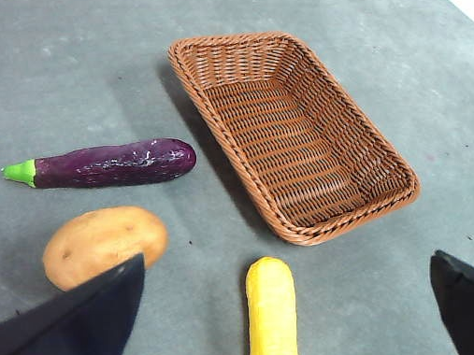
* **the eggplant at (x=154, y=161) offset left or right of the jaws (centimeters):** 13.2 to the left
* **end effector lateral offset to the basket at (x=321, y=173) (centimeters):** 3.9 to the right
* **end effector tip to the corn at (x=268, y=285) distance (centimeters):** 24.3
* **L/R of the potato w.r.t. gripper:** left
